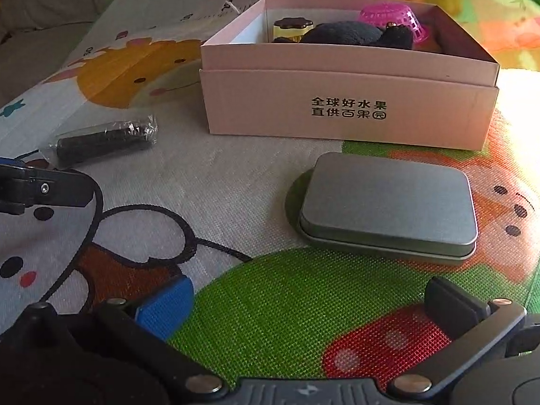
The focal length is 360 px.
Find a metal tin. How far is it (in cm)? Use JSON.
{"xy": [362, 204], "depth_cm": 17.4}
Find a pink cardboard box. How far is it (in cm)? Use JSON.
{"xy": [265, 88], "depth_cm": 23.0}
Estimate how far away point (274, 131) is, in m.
0.25
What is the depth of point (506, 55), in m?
0.34
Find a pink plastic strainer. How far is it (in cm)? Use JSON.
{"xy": [378, 15], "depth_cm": 29.1}
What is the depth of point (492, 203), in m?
0.20
